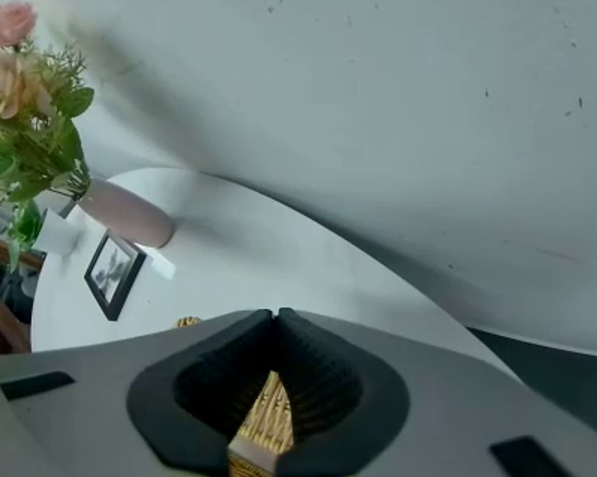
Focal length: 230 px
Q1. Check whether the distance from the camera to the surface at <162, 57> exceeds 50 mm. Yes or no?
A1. Yes.

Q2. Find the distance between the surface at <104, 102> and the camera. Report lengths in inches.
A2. Approximately 7.8 in.

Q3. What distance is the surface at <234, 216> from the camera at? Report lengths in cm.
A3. Approximately 27.1 cm.

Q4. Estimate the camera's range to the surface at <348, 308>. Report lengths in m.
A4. Approximately 0.194 m.

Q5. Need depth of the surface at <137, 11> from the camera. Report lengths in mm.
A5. Approximately 71 mm.

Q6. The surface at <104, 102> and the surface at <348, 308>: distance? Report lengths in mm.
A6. Approximately 372 mm.

